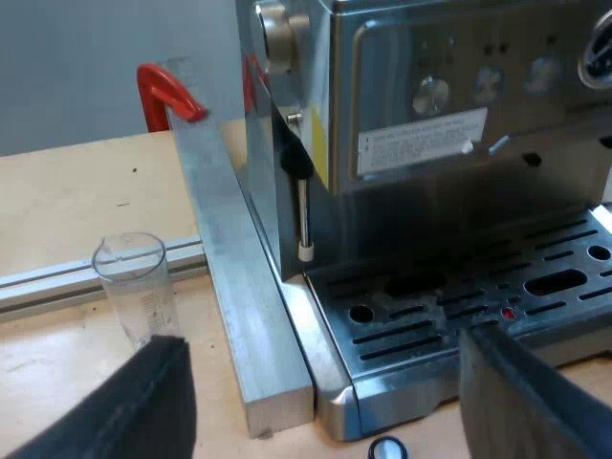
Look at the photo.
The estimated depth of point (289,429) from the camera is 45.2cm.
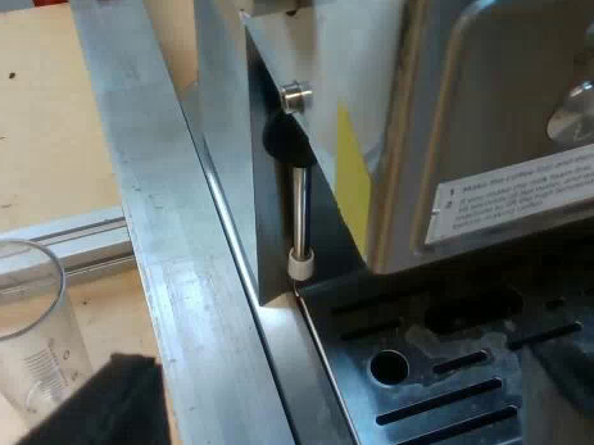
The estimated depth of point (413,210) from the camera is 19.4cm.
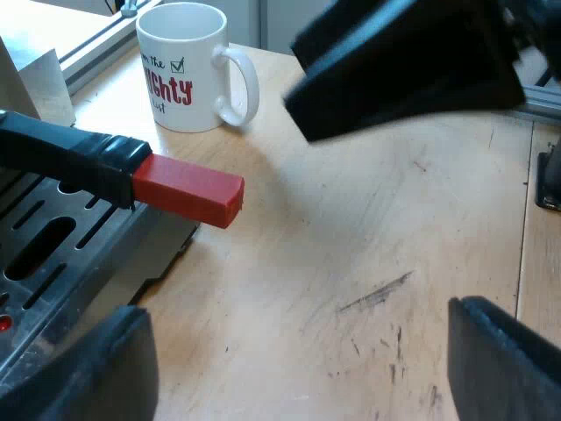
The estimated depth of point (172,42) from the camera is 45.3cm.
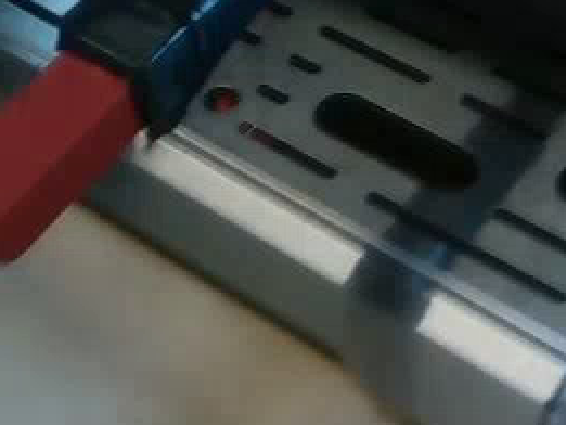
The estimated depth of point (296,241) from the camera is 38.3cm.
